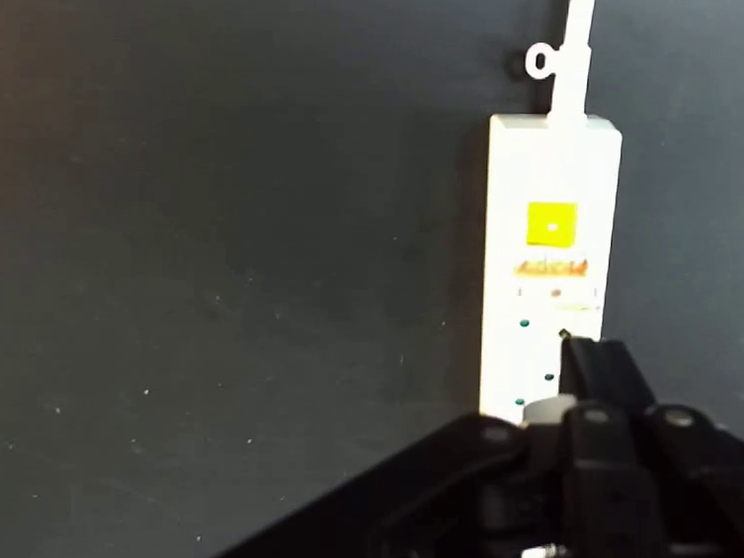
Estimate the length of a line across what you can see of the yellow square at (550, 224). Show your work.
Real span ≈ 2.0 cm
Edge pixels: (527, 223), (576, 226)
Apparent span = √((576 - 527)² + (226 - 223)²) = 49 px
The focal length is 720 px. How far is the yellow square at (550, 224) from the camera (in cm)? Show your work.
Distance from the camera = focal length · real span / apparent span = 720 · 2.0 / 49 = 29.4 cm
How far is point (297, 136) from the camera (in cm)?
31.5
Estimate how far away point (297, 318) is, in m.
0.35
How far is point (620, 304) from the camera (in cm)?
35.9
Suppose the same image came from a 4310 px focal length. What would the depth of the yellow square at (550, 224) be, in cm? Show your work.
Distance from the camera = focal length · real span / apparent span = 4310 · 2.0 / 49 = 175.9 cm
